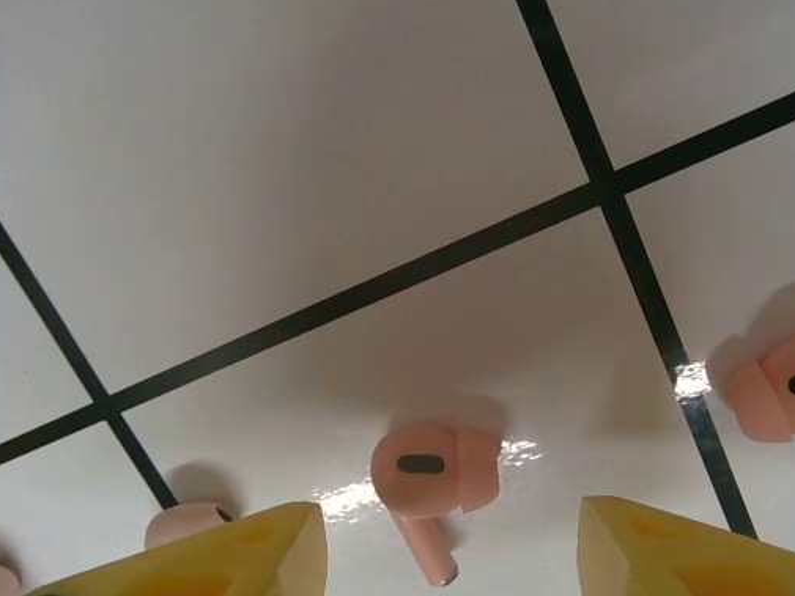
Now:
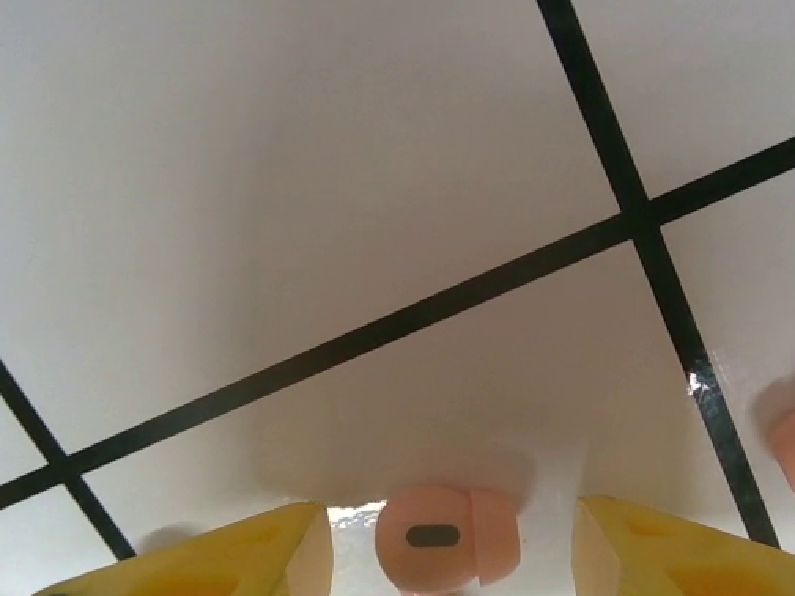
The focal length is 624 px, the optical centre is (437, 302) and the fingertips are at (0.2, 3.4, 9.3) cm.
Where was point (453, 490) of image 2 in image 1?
[441, 428]
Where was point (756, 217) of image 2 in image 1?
[711, 190]
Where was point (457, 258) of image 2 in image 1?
[447, 223]
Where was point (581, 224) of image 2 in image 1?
[555, 192]
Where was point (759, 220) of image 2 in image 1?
[715, 193]
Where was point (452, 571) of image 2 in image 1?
[438, 498]
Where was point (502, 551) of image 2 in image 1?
[483, 483]
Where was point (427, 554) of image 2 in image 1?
[415, 479]
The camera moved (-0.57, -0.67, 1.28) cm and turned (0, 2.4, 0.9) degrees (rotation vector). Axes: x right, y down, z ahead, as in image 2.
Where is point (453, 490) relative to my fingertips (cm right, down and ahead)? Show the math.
In image 1: (441, 428)
Lens distortion: small
Corrected for the turn = (441, 428) rotated by (0, -2.4, -0.9) degrees = (417, 428)
Disparity in y = 428 - 490 = -62 px
Pixels from centre = 428 - 302 = 126 px
Depth = (focal length * move down - pixels from centre * move ahead) / disparity = (624 * (-0.67) - 126 * 1.28) / (-62) = (-418.08 - 161.28) / (-62) = -579.36 / (-62) = 9.3 cm
Right of the camera = (x - centre x) * depth / focal length = (453 - 437) * 9.3 / 624 = 0.2 cm
Down from the camera = (y - centre y) * depth / focal length = (490 - 302) * 9.3 / 624 = 2.8 cm
From the fingertips = (right, down, depth) - fingertips = (0.2, 2.8, 9.3) - (0.2, 3.4, 9.3) = (0.0, -0.6, 0.0) cm
Is that point where the fingertips would close? yes
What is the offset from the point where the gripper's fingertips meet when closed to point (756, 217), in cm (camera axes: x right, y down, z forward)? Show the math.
In image 1: (711, 190)
Lens distortion: small
Corrected for the turn = (711, 190) rotated by (0, -2.4, -0.9) degrees = (679, 188)
Disparity in x = 679 - 756 = -77 px
Pixels from centre = 679 - 437 = 242 px
Depth = (focal length * move right - pixels from centre * move ahead) / disparity = (624 * (-0.57) - 242 * 1.28) / (-77) = (-355.68 - 309.76) / (-77) = -665.44 / (-77) = 8.6 cm
Right of the camera = (x - centre x) * depth / focal length = (756 - 437) * 8.6 / 624 = 4.4 cm
Down from the camera = (y - centre y) * depth / focal length = (217 - 302) * 8.6 / 624 = -1.2 cm
From the fingertips = (right, down, depth) - fingertips = (4.4, -1.2, 8.6) - (0.2, 3.4, 9.3) = (4.2, -4.6, -0.7) cm
Is that point where the fingertips would close? no
